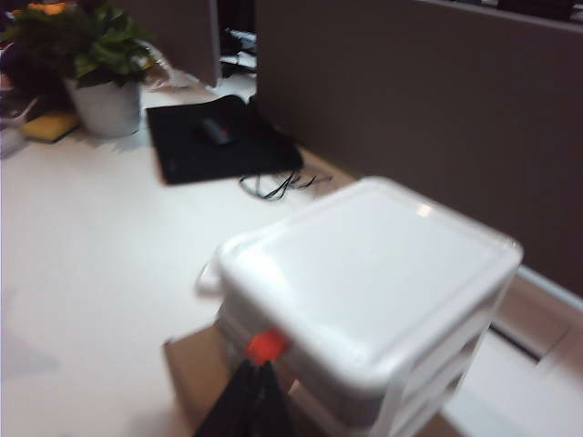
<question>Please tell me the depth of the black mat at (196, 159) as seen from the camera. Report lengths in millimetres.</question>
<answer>Around 809 mm</answer>
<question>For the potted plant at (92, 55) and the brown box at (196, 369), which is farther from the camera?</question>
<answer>The potted plant</answer>
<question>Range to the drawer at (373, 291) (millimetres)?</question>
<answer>Around 240 mm</answer>
